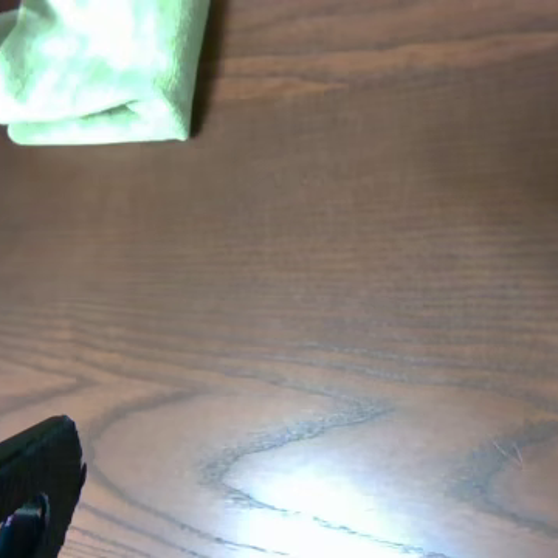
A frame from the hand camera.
The arm's lateral step to align the jaws with the cloth at 92,76 is 142 millimeters left.
The along-axis distance from the fingertips to the cloth at 92,76 works out to 259 millimeters.
